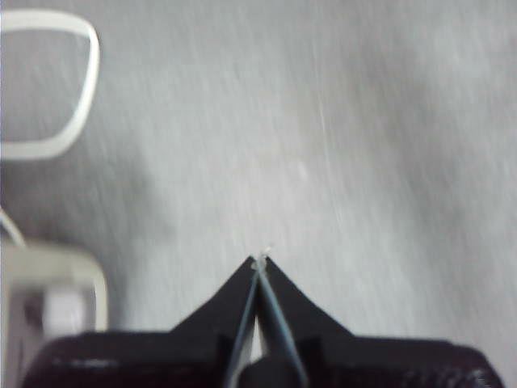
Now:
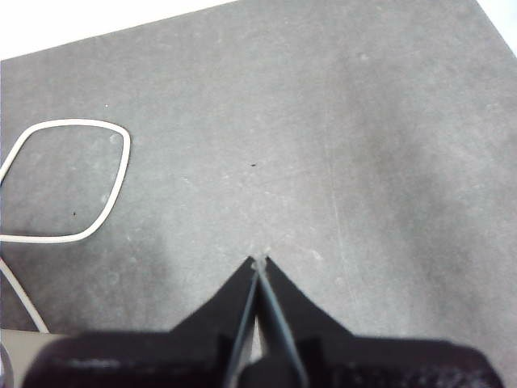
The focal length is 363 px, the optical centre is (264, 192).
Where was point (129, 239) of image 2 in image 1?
[106, 152]
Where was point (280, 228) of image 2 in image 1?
[269, 140]
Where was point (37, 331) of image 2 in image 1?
[16, 246]
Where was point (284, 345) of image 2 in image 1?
on the gripper
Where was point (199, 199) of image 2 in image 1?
[180, 109]
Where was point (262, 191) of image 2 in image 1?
[249, 101]
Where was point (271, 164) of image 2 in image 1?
[258, 70]
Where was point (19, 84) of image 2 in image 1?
out of view
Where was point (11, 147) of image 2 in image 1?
out of view
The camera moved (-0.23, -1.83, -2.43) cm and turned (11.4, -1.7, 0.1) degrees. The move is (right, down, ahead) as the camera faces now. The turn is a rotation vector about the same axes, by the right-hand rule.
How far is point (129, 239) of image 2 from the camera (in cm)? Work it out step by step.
In image 1: (106, 152)
Lens distortion: small
Without the rotation = (106, 152) rotated by (-11.4, 1.7, -0.1) degrees = (119, 225)
Parallax in y = 225 - 239 = -14 px
Pixels from centre = 225 - 192 = 33 px
Depth = (focal length * move down - pixels from centre * move ahead) / parallax = (363 * (-1.83) - 33 * (-2.43)) / (-14) = (-664.29 - (-80.19)) / (-14) = -584.1 / (-14) = 41.7 cm
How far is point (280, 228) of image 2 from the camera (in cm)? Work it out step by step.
In image 1: (269, 140)
Lens distortion: small
Without the rotation = (269, 140) rotated by (-11.4, 1.7, -0.1) degrees = (280, 213)
Parallax in y = 213 - 228 = -15 px
Pixels from centre = 213 - 192 = 21 px
Depth = (focal length * move down - pixels from centre * move ahead) / parallax = (363 * (-1.83) - 21 * (-2.43)) / (-15) = (-664.29 - (-51.03)) / (-15) = -613.26 / (-15) = 40.9 cm
